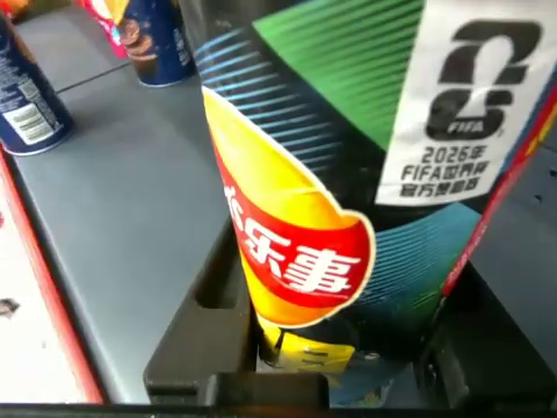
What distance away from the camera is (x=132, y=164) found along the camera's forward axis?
34.3 centimetres

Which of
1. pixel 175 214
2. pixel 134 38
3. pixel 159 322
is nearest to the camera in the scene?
pixel 159 322

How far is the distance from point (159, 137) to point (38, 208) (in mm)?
116

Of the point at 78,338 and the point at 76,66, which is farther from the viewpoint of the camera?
the point at 76,66

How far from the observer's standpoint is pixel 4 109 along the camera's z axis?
330mm

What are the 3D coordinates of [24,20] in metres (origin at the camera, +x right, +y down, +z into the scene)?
(-0.378, -0.282, 0.586)

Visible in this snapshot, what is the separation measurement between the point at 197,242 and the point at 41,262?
0.377ft

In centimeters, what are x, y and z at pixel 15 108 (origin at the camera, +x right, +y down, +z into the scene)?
(-22.4, -8.6, 33.4)

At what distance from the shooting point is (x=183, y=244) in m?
0.28

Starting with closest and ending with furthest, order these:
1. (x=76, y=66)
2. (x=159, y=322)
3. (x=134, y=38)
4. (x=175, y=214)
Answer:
1. (x=159, y=322)
2. (x=175, y=214)
3. (x=134, y=38)
4. (x=76, y=66)

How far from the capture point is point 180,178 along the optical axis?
0.33 meters

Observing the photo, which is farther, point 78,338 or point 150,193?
point 150,193

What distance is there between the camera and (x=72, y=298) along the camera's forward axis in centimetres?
25.9

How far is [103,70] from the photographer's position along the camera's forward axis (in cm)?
46.2

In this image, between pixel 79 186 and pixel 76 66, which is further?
pixel 76 66

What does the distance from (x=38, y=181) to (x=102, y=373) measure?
19.6 centimetres

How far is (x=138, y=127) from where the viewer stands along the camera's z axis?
379 millimetres

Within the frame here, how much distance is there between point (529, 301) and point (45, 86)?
0.42 m

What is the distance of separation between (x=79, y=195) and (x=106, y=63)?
22.8 cm

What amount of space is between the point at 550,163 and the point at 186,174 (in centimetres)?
27.2

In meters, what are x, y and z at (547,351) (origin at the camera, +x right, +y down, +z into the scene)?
(0.152, 0.080, 0.208)

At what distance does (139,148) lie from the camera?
1.177ft

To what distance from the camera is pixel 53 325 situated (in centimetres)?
25.6
